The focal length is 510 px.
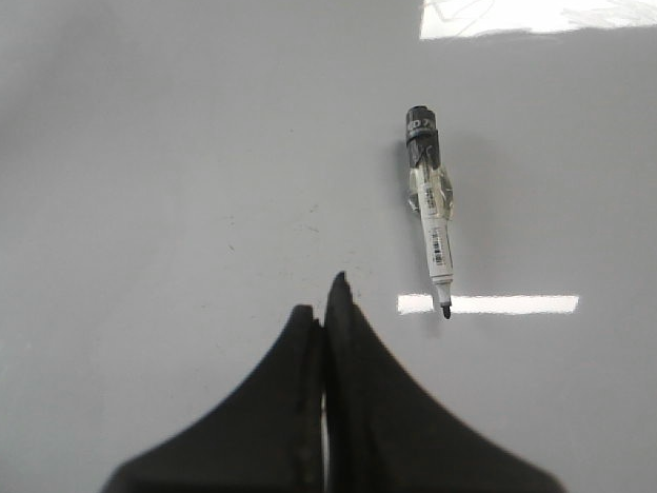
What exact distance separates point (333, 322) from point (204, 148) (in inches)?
11.14

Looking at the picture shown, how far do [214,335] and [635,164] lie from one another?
303mm

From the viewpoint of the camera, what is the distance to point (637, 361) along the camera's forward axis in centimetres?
32.6

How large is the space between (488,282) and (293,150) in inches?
6.32

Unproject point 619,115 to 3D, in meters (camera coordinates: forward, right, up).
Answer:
(0.352, 0.199, 0.090)

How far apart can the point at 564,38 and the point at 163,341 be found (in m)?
0.349

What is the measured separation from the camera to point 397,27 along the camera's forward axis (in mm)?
374

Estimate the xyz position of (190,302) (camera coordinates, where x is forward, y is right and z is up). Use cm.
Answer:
(35.0, -9.3, -3.8)

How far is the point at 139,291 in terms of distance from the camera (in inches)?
13.94

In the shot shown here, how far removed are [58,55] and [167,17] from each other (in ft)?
0.289

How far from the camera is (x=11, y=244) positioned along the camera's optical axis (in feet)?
1.200

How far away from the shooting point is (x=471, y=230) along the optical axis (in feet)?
1.136

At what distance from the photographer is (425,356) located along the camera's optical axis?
335mm

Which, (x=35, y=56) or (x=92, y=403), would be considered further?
(x=35, y=56)

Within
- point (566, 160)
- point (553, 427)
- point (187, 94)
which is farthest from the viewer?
point (187, 94)

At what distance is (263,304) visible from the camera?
13.66 inches

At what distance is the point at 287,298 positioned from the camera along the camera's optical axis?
1.137 feet

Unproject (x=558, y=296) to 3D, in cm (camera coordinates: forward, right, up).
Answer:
(33.5, 14.8, -3.2)

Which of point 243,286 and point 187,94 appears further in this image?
point 187,94

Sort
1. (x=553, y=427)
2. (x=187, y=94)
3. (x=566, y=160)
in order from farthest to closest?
(x=187, y=94) → (x=566, y=160) → (x=553, y=427)

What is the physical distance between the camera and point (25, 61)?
1.281 ft

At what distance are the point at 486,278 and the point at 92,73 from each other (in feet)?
1.057

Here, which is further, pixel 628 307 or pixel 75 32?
pixel 75 32
